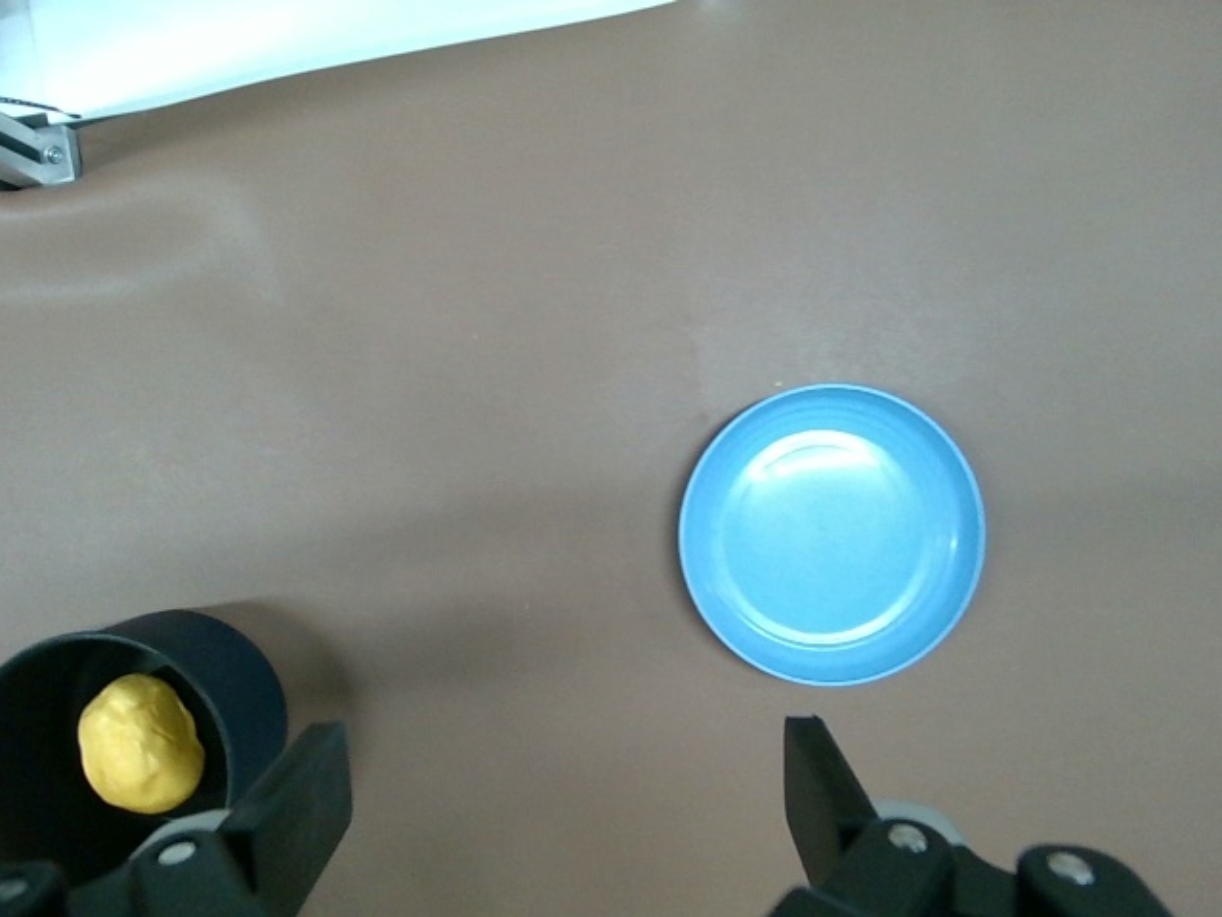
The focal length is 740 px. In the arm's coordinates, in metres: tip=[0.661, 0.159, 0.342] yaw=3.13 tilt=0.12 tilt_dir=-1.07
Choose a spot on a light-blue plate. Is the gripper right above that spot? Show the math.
Light-blue plate: at (833, 514)
Spot straight below the gripper: (624, 541)
Offset right in the picture ≈ 0.141 m
Offset up in the picture ≈ 0.018 m
Picture right, in the arm's axes = (cos(yaw), sin(yaw)) = (cos(3.13), sin(3.13)) = (-1.000, 0.012)
Picture up, in the arm's axes = (-sin(yaw), cos(yaw)) = (-0.012, -1.000)
Move = offset right * picture right + offset up * picture up = 0.141 * (-1.000, 0.012) + 0.018 * (-0.012, -1.000) = (-0.141, -0.016) m
New position = tip + move = (0.661, 0.159) + (-0.141, -0.016) = (0.520, 0.143) m
Distance to move = sqrt((-0.141)^2 + (-0.016)^2) = 0.142 m
Lined up (within 0.02 m)? 0.142 >= 0.02, so no
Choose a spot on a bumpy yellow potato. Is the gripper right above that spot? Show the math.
Bumpy yellow potato: at (142, 753)
Spot straight below the gripper: (624, 541)
Offset right in the picture ≈ -0.307 m
Offset up in the picture ≈ -0.127 m
Picture right, in the arm's axes = (cos(yaw), sin(yaw)) = (cos(3.13), sin(3.13)) = (-1.000, 0.012)
Picture up, in the arm's axes = (-sin(yaw), cos(yaw)) = (-0.012, -1.000)
Move = offset right * picture right + offset up * picture up = -0.307 * (-1.000, 0.012) + (-0.127) * (-0.012, -1.000) = (0.309, 0.123) m
New position = tip + move = (0.661, 0.159) + (0.309, 0.123) = (0.970, 0.282) m
Distance to move = sqrt(0.309^2 + 0.123^2) = 0.333 m
Lined up (within 0.02 m)? 0.333 >= 0.02, so no
